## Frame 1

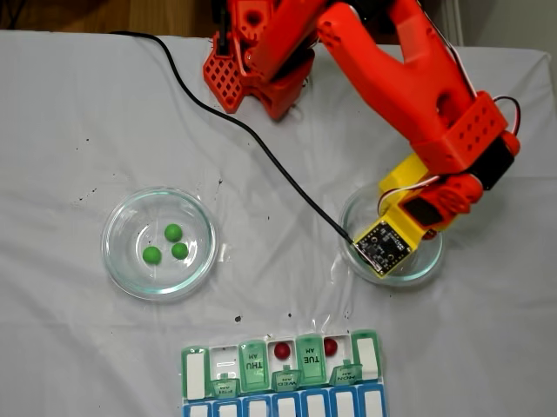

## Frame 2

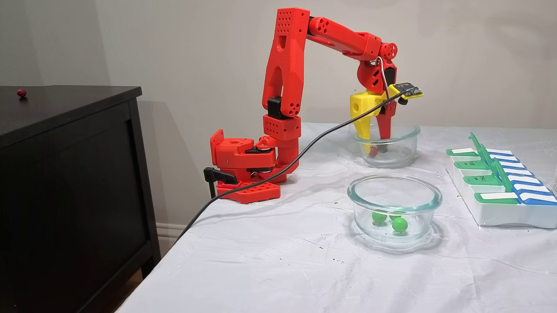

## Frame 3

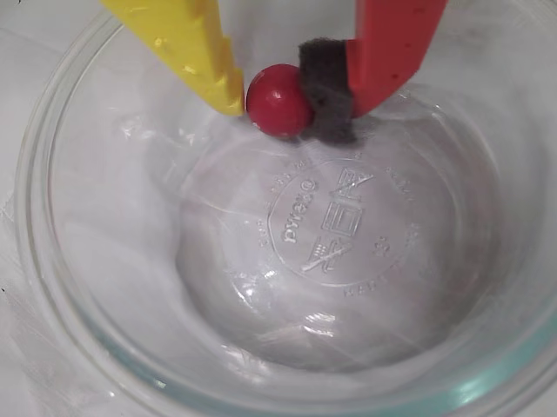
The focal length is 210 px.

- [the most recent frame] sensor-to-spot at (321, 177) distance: 4 inches
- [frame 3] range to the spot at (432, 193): 4 inches
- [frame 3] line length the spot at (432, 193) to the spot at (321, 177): 2 inches
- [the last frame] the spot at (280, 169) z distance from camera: 4 inches
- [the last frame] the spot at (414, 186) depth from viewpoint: 4 inches
